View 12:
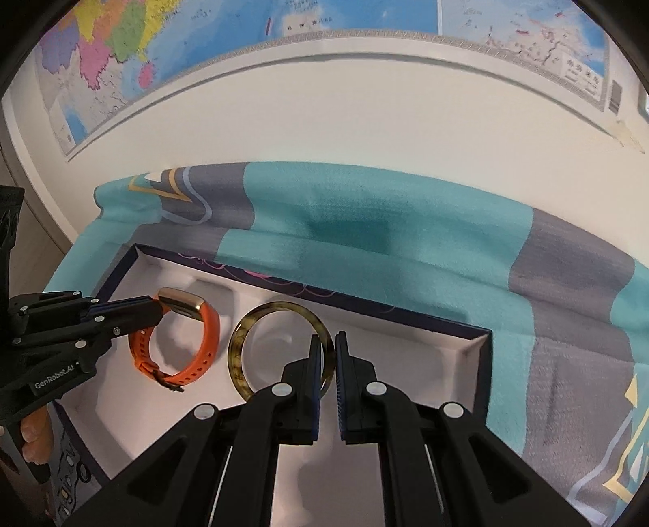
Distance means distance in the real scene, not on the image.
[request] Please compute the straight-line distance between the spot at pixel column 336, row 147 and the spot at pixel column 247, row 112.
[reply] 8.7 centimetres
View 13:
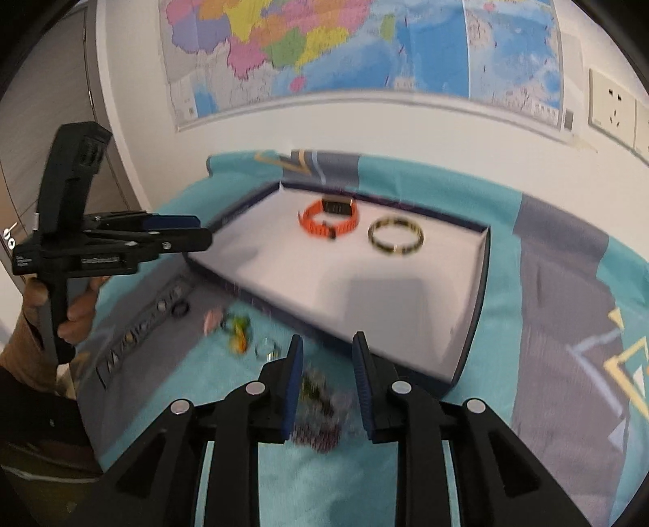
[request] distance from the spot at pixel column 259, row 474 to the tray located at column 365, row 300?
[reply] 16.1 centimetres
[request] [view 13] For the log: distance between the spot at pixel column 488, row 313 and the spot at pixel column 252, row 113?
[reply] 53.7 centimetres
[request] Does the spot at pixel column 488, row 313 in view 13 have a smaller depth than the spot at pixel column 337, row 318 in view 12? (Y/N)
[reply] N
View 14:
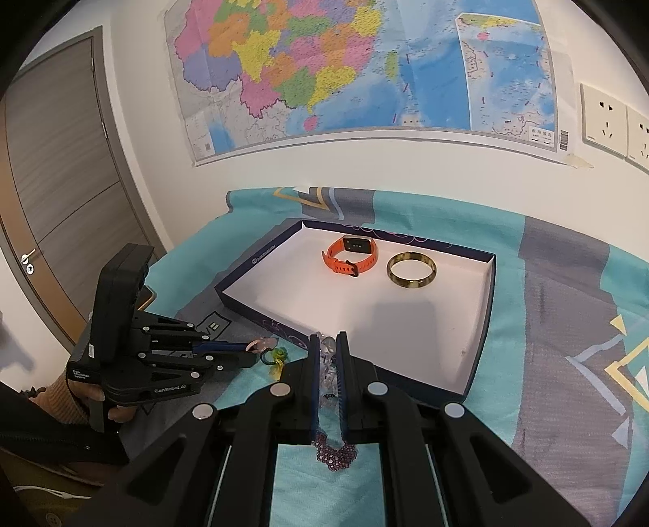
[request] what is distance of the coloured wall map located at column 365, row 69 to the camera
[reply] 27.8 centimetres
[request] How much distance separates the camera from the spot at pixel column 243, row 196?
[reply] 59.5 centimetres
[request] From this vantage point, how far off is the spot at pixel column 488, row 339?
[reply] 19.9 centimetres
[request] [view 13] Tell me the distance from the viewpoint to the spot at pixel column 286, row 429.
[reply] 6.5 centimetres
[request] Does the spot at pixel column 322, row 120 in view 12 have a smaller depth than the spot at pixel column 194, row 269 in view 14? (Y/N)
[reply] Y
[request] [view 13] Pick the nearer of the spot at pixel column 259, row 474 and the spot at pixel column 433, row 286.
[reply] the spot at pixel column 259, row 474
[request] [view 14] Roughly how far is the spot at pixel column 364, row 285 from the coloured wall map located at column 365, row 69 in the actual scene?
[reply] 33.3 centimetres
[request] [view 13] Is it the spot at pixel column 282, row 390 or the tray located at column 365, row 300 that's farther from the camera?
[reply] the tray located at column 365, row 300
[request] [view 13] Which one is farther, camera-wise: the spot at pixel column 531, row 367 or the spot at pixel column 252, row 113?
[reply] the spot at pixel column 252, row 113
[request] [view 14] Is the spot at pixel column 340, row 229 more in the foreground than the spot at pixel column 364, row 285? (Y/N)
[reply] N
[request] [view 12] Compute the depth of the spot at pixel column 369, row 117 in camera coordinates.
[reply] 15.2 centimetres
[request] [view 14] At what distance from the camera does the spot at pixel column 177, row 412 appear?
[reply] 19.6 centimetres
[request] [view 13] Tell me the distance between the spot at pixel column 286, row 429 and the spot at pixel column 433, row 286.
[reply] 18.8 centimetres
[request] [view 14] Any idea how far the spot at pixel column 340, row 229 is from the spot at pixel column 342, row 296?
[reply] 12.4 centimetres
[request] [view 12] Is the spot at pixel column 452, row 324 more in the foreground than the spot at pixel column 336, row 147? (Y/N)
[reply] Y
